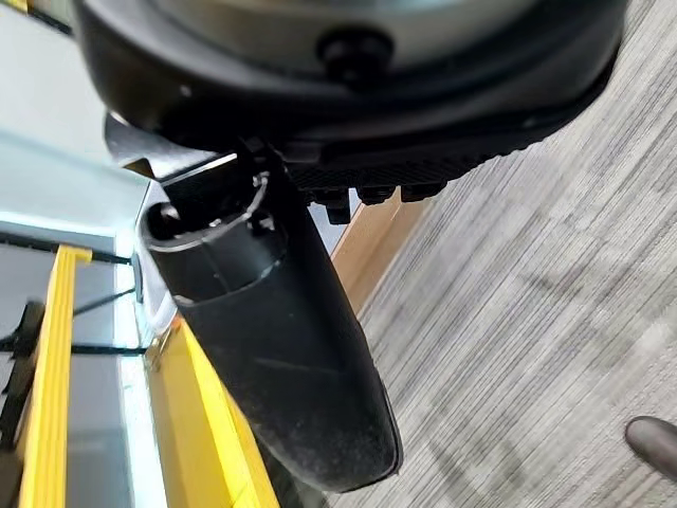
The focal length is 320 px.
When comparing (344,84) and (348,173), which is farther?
(348,173)

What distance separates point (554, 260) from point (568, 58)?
0.68m

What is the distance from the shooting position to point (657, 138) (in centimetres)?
53.4

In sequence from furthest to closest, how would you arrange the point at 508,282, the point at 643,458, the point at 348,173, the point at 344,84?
the point at 508,282 > the point at 643,458 > the point at 348,173 > the point at 344,84

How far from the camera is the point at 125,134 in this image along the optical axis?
0.06 m

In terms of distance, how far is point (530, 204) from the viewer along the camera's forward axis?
0.66 m

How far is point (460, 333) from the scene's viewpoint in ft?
2.33

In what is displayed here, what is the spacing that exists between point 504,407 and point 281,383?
2.231ft

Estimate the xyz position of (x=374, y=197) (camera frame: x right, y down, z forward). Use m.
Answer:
(0.012, -0.021, 0.102)

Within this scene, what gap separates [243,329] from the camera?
77 millimetres

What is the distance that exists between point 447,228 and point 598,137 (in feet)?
1.07

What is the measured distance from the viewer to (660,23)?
1.844ft

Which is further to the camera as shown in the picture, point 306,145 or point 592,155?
point 592,155

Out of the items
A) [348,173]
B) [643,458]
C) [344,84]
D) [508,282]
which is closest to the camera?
[344,84]

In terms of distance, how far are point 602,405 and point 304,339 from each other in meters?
0.65

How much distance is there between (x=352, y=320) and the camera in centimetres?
9.5

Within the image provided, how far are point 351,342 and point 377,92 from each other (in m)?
0.06

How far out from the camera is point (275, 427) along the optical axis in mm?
86

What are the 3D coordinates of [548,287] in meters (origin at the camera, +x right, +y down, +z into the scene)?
(0.403, 0.047, 0.607)

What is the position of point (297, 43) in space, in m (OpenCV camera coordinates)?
(-0.005, -0.031, 0.046)

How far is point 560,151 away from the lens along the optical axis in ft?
2.12

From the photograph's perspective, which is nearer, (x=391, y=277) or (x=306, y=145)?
(x=306, y=145)

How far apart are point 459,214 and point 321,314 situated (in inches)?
30.47
